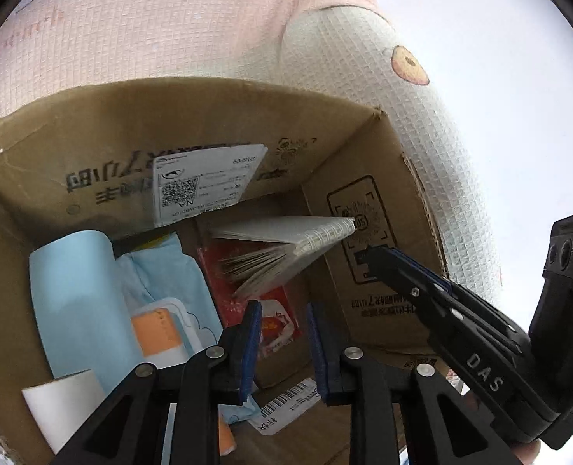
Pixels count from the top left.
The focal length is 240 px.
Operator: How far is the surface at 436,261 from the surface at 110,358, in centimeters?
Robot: 23.7 cm
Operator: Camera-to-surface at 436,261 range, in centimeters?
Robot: 17.3 cm
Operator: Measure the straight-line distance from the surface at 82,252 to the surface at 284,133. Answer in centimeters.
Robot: 14.5 cm
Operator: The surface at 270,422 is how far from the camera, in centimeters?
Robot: 15.2 cm
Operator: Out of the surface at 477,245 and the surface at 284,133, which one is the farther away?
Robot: The surface at 477,245
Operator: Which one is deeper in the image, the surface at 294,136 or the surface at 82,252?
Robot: The surface at 294,136
